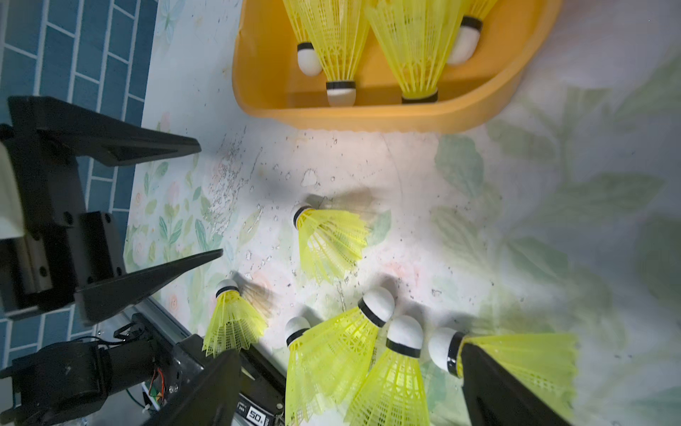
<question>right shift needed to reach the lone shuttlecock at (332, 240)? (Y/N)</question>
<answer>N.</answer>
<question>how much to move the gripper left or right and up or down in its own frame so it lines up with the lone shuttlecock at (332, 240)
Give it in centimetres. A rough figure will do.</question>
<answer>left: 1, down: 3</answer>
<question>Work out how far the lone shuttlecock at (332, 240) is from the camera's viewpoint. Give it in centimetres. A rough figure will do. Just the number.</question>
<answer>22</answer>
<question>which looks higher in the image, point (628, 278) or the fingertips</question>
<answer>Point (628, 278).</answer>
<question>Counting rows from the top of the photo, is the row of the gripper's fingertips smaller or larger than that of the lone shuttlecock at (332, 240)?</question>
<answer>Larger.</answer>
